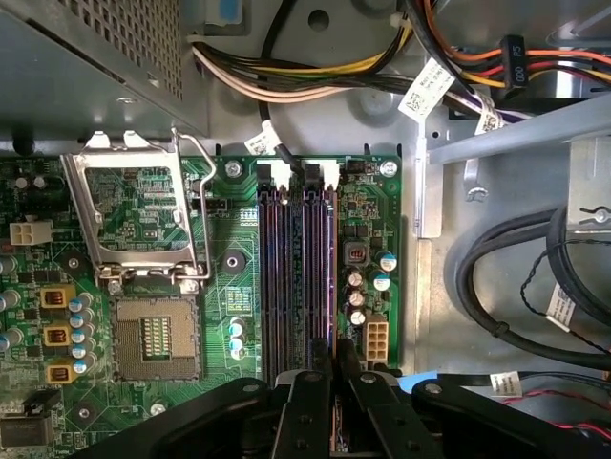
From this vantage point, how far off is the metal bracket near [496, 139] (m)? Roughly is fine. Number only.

0.12

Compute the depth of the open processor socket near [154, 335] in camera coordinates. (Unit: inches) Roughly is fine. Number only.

7

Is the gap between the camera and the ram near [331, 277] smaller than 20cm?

yes

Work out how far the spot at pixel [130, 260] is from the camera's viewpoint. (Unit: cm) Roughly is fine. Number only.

17

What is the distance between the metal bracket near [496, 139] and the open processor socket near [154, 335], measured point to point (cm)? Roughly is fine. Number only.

17

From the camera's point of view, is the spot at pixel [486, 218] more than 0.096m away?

yes

